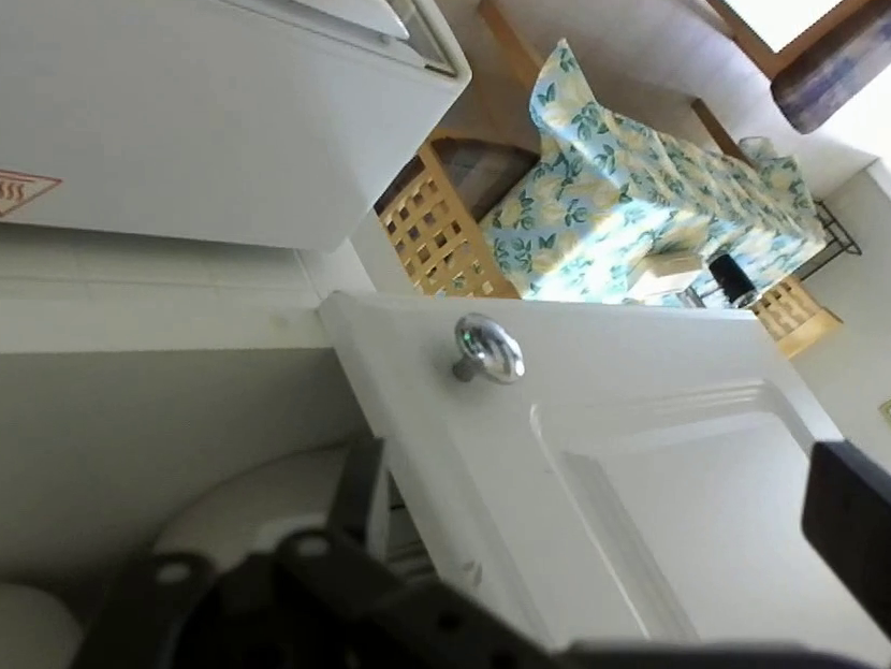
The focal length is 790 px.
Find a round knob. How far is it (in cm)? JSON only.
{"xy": [493, 357], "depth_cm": 28.8}
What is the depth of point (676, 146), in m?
2.26
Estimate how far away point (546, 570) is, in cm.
26.0
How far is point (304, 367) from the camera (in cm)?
28.9
